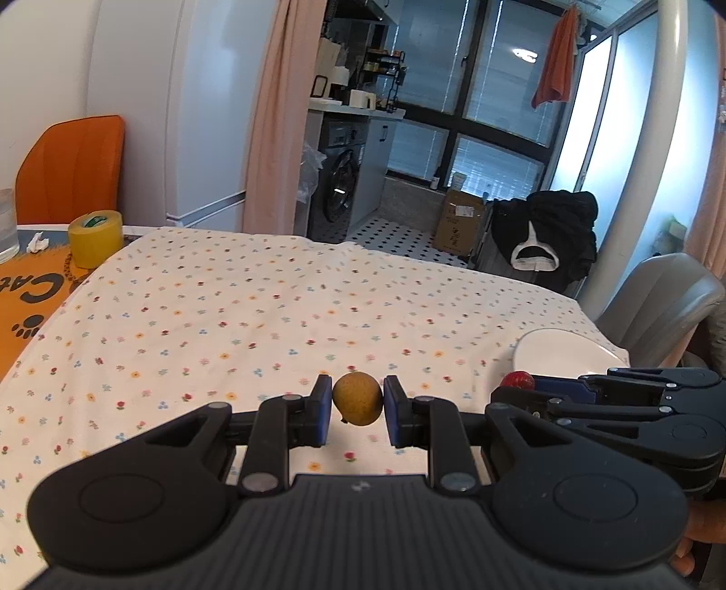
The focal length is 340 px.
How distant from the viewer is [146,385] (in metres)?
0.22

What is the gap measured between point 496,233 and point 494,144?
1.67 meters

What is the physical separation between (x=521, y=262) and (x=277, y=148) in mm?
935

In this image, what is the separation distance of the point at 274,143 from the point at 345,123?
688mm

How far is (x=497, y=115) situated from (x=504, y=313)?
2469 mm

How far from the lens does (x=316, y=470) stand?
0.653 feet

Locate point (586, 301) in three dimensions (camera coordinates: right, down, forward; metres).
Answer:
(0.904, -0.011, 1.131)

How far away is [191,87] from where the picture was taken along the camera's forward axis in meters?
0.65

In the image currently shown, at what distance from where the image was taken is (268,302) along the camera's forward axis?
0.34m

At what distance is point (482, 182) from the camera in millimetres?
2511

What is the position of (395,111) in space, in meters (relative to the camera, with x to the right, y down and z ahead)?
(0.285, -1.535, 2.375)

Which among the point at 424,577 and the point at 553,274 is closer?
the point at 424,577

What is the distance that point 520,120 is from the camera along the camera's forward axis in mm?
2134

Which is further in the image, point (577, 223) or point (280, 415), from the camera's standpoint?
point (577, 223)

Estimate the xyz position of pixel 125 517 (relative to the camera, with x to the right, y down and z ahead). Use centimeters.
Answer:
(-4.2, 3.8, 4.0)

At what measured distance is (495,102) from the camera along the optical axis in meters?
2.14

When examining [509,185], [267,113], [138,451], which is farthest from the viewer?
[509,185]

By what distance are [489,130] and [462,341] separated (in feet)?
8.32

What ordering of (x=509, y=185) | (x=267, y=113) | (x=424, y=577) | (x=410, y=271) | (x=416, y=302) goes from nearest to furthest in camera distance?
(x=424, y=577) → (x=416, y=302) → (x=410, y=271) → (x=267, y=113) → (x=509, y=185)

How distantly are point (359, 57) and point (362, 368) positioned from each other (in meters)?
2.75

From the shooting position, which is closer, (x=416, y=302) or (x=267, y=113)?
(x=416, y=302)

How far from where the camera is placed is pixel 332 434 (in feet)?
0.74

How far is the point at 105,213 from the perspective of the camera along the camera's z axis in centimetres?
34.6
